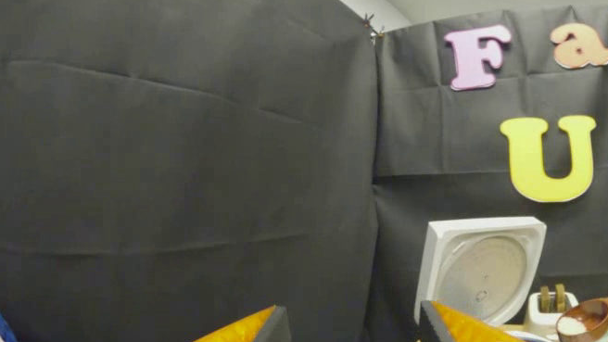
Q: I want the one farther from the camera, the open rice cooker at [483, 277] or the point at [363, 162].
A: The point at [363, 162].
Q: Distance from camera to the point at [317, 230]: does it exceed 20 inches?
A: Yes.
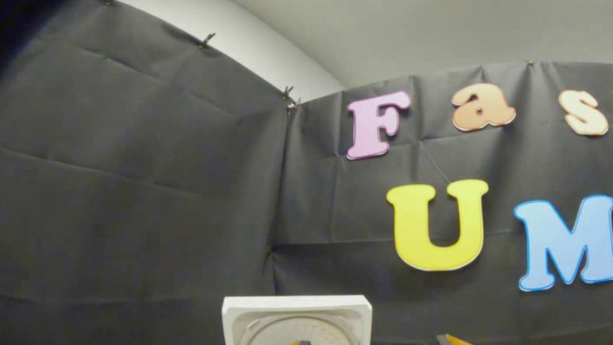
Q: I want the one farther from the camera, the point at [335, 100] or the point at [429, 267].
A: The point at [335, 100].
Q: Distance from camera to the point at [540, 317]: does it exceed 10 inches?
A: Yes.
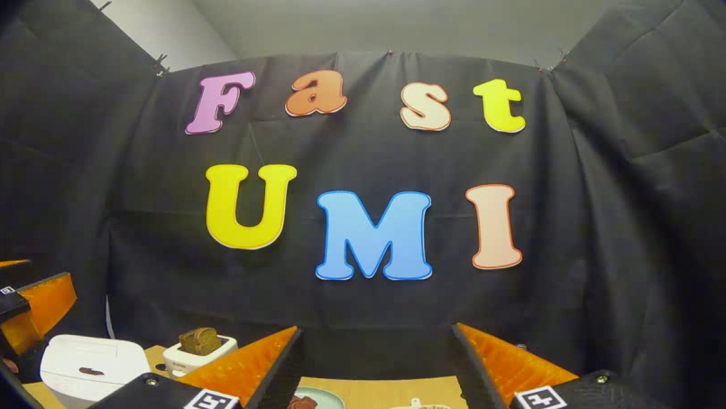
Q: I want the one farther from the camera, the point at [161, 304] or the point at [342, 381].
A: The point at [161, 304].
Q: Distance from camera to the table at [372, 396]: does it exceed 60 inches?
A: No.
